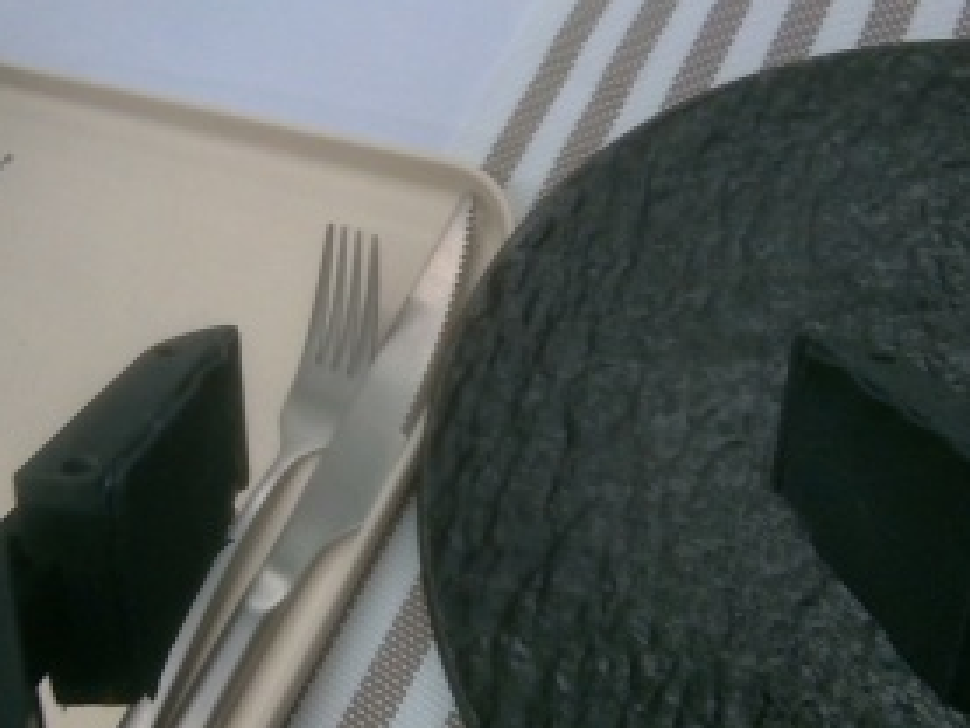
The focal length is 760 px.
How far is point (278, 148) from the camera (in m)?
0.271
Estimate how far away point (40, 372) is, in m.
0.261
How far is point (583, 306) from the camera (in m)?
0.190
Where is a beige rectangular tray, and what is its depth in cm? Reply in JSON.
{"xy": [22, 222], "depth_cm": 30.3}
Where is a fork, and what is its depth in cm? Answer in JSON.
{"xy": [341, 344], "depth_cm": 22.4}
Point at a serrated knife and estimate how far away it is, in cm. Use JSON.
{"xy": [355, 463], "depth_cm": 20.0}
